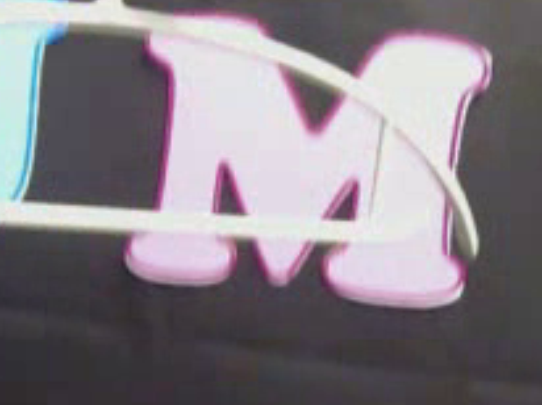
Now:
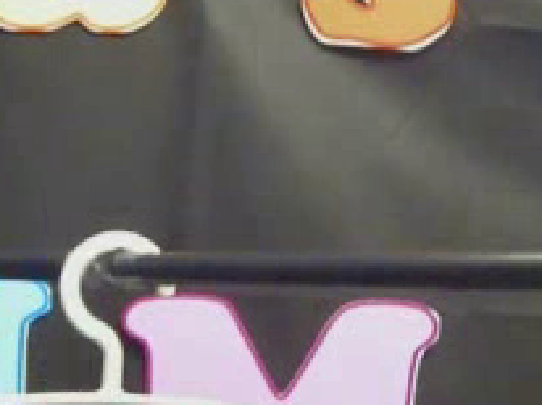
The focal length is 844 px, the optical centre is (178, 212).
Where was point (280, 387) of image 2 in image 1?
[315, 124]
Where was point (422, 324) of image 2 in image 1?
[472, 65]
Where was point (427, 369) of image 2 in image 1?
[476, 116]
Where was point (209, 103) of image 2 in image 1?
out of view
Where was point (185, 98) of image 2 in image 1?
out of view
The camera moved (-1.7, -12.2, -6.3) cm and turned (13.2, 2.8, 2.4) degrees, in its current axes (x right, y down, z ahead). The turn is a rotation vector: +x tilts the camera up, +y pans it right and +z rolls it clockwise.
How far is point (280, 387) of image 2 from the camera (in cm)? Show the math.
Match in image 1: (315, 124)
Lens distortion: too large to triangulate
Depth ≈ 91.8 cm
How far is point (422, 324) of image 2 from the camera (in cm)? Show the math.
Match in image 1: (472, 65)
Lens distortion: too large to triangulate
Depth ≈ 92.6 cm
